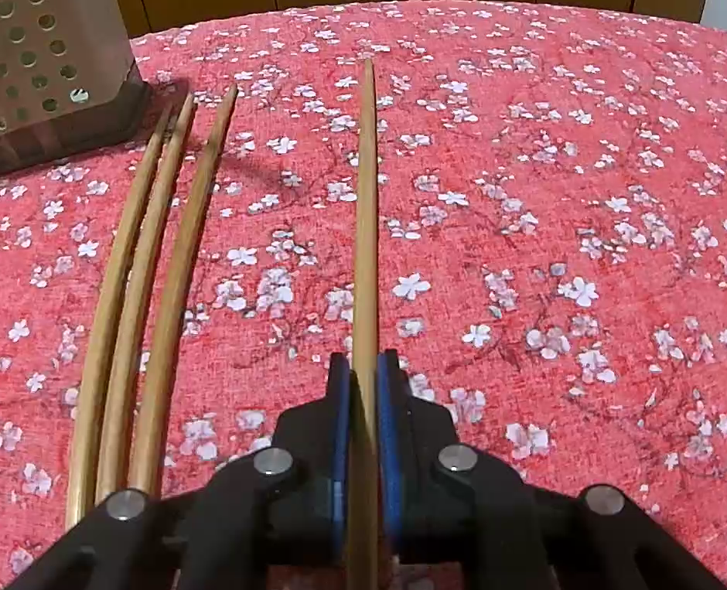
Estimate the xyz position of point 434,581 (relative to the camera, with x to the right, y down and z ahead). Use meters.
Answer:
(0.017, 0.071, 0.100)

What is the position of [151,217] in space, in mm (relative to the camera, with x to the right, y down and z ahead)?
(-82, -29, 170)

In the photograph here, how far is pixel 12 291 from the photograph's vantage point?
0.515 ft

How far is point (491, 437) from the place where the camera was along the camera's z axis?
121mm

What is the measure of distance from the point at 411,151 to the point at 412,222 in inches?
1.65

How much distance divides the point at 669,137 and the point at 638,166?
0.136 ft

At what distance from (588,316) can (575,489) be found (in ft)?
0.18

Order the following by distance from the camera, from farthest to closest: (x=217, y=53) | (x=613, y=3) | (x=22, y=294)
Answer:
(x=613, y=3) > (x=217, y=53) > (x=22, y=294)

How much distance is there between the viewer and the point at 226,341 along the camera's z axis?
143 millimetres

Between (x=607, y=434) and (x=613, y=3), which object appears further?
(x=613, y=3)

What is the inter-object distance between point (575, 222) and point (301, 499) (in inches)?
5.61

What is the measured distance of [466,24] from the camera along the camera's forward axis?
26.9 cm

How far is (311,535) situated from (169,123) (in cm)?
21.5

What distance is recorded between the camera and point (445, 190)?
0.580 feet

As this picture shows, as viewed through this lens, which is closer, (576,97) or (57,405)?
(57,405)

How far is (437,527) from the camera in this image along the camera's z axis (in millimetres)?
66

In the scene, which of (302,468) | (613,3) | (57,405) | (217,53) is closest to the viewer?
(302,468)

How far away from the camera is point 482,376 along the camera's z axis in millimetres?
131

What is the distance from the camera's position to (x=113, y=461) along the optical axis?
0.386 ft

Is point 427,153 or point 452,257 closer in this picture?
point 452,257

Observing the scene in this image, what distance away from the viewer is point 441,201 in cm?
17.4

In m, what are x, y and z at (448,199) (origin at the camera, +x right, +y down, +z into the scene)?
(0.032, -0.036, 0.174)

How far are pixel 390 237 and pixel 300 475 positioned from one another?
4.09 inches
